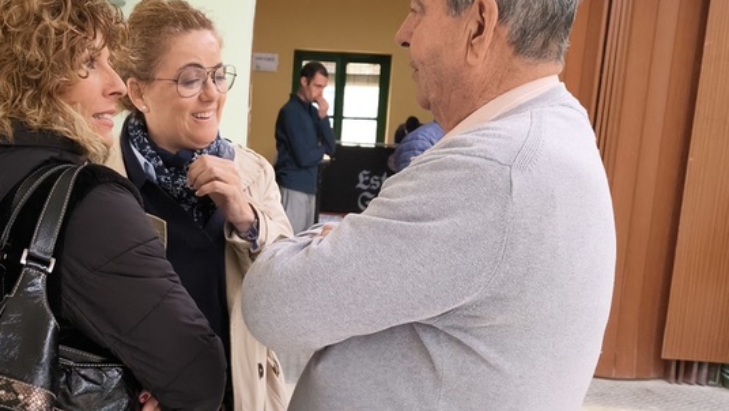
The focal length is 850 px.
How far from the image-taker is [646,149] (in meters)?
4.58

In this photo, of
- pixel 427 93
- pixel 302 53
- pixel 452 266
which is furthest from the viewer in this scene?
pixel 302 53

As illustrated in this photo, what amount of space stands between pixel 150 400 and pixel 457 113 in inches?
20.4

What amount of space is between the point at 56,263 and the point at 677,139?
4.18m

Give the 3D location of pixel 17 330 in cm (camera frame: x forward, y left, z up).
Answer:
(88, 38, -13)

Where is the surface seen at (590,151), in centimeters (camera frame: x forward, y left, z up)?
(101, -25, 6)

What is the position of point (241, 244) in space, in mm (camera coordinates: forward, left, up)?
(1298, 191, -60)

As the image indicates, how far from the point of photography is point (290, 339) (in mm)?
958

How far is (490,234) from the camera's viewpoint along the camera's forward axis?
2.97ft

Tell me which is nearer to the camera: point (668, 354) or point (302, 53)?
point (668, 354)

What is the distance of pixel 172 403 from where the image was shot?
39.4 inches

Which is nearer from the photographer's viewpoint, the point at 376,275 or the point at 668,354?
the point at 376,275

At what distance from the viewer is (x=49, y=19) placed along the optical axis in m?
1.06

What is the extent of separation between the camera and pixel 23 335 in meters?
0.88

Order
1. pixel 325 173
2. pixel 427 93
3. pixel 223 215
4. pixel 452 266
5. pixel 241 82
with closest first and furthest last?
pixel 452 266
pixel 427 93
pixel 223 215
pixel 241 82
pixel 325 173

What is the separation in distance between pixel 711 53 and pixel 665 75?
0.22m

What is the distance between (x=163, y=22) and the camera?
1481 mm

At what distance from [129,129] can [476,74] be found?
69cm

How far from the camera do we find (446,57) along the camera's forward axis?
105cm

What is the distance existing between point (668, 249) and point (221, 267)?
3782 millimetres

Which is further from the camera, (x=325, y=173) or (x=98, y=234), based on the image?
(x=325, y=173)

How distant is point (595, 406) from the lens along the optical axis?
4276mm

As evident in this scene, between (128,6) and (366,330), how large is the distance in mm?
3602
